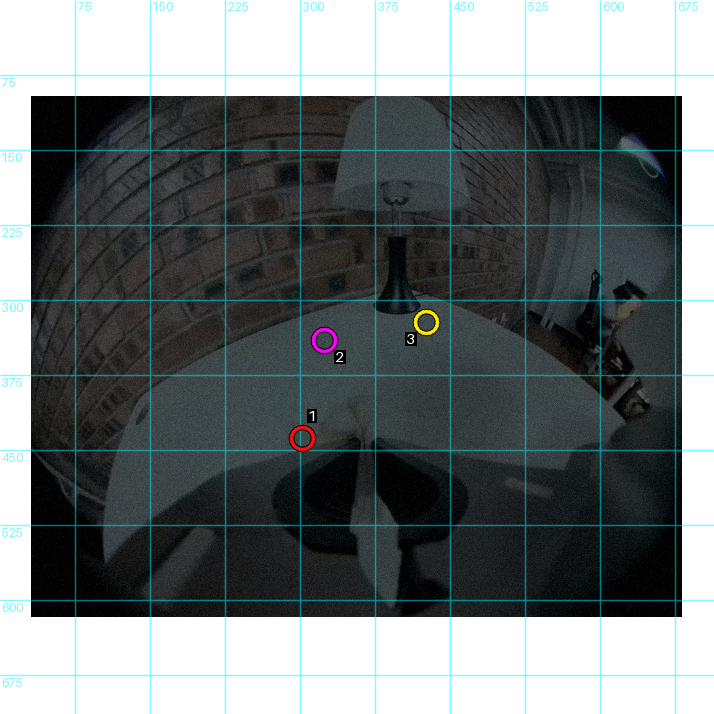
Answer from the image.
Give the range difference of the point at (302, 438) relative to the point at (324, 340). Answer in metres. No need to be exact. -0.11 m
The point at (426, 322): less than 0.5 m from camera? yep
